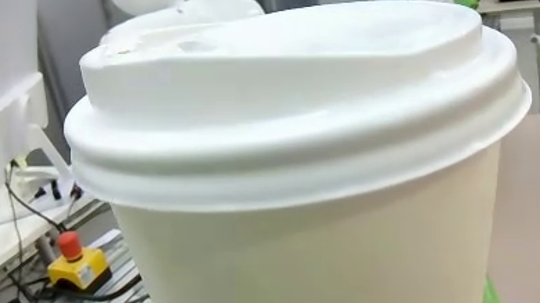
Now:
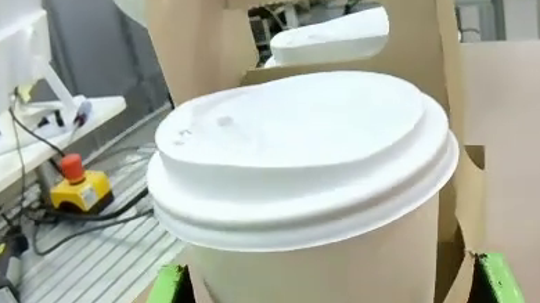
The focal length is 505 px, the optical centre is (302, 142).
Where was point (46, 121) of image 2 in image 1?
[42, 191]
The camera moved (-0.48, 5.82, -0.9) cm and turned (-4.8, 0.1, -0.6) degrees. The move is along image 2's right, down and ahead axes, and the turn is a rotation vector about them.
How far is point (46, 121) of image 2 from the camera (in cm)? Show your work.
In image 1: (42, 191)
Lens distortion: too large to triangulate
Estimated depth ≈ 92.6 cm
